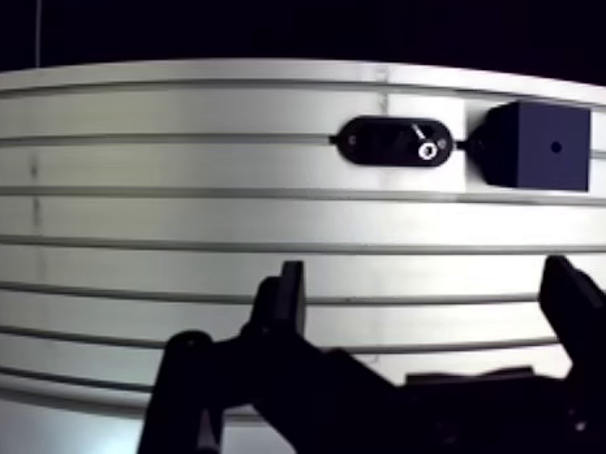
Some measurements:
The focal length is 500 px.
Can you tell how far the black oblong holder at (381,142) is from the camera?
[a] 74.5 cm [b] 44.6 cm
[b]
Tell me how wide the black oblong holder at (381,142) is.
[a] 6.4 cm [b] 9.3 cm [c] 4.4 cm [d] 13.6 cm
[c]
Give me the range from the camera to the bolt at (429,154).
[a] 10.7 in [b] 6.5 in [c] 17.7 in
[c]
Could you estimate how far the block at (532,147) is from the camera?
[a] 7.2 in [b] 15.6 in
[b]
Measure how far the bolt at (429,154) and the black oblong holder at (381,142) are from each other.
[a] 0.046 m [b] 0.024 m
[a]
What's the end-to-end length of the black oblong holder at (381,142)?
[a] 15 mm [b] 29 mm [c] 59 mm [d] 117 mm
[d]
